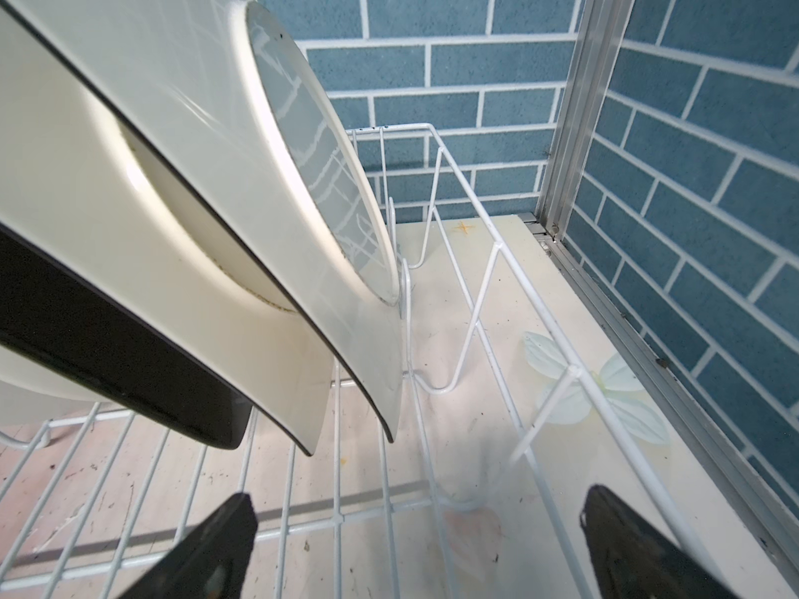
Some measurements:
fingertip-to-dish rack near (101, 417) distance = 0.259 m.
